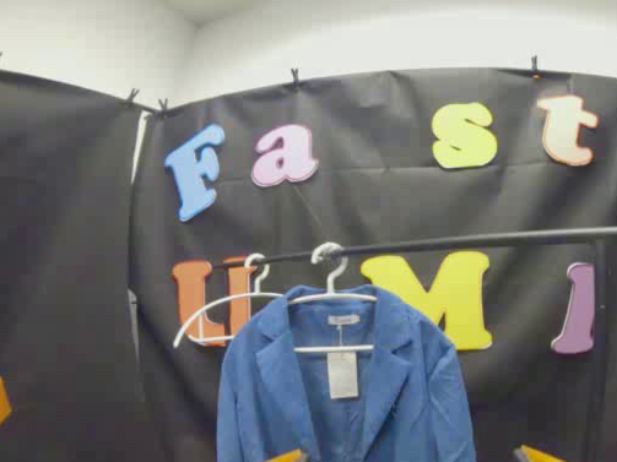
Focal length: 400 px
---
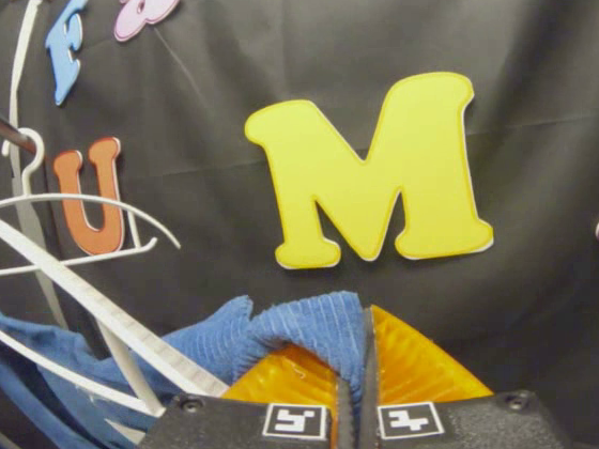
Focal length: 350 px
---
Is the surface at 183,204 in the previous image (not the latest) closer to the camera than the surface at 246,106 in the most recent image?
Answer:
no
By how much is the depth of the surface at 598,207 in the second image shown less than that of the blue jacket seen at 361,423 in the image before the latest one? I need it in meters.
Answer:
0.25 m
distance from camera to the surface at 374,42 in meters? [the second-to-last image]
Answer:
1.43 m
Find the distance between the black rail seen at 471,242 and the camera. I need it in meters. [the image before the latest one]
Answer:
0.48 m
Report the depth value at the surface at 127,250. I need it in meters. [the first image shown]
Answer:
1.21 m
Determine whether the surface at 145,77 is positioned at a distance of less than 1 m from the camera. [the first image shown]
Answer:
no
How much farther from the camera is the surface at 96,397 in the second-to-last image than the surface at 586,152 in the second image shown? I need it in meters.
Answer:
0.65 m
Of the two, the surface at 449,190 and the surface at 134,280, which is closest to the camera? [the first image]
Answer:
the surface at 449,190
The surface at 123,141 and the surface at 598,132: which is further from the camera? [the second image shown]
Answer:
the surface at 123,141
